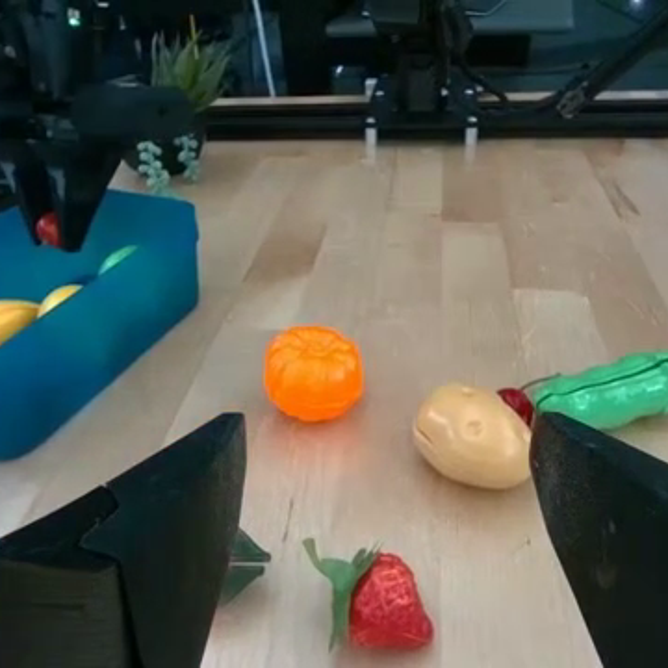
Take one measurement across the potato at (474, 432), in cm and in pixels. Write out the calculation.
Physical size ≈ 4.3 cm
Edge pixels: (465, 483), (482, 388)
Size in pixels = √((482 − 465)² + (483 − 388)²) = 97 px
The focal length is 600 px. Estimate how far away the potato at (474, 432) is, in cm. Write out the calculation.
Depth = focal length × physical size / size in pixels = 600 × 4.3 / 97 = 26.6 cm
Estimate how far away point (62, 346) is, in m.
0.30
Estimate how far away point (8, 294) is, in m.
0.40
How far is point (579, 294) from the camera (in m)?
0.39
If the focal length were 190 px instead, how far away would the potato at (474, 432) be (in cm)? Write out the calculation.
Depth = focal length × physical size / size in pixels = 190 × 4.3 / 97 = 8.4 cm
